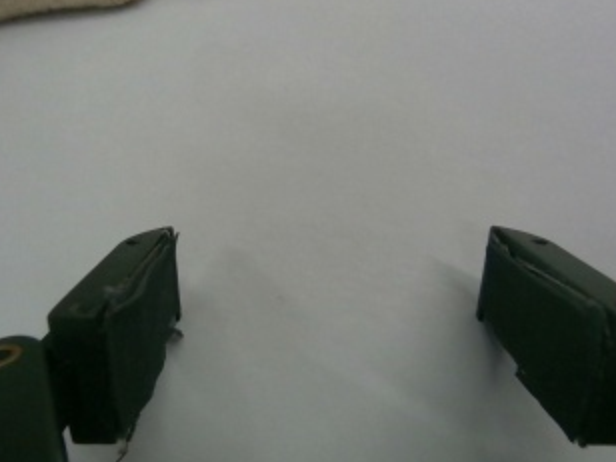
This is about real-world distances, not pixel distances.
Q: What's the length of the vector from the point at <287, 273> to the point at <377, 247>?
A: 2.6 centimeters
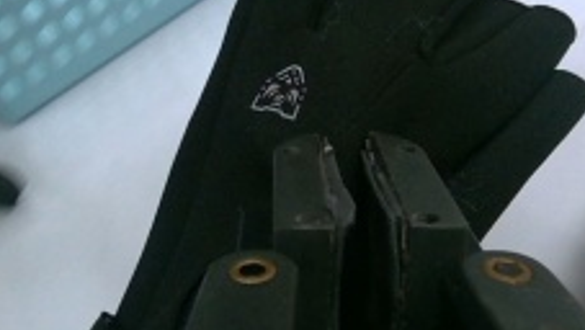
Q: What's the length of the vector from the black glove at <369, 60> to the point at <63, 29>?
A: 21.6 centimeters
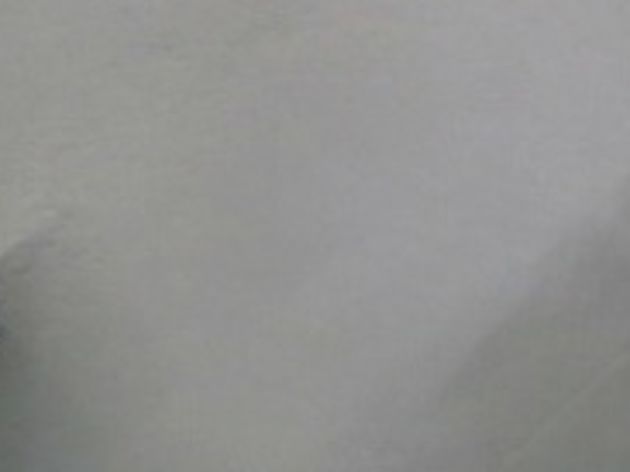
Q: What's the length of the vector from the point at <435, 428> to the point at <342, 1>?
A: 6.8 centimeters
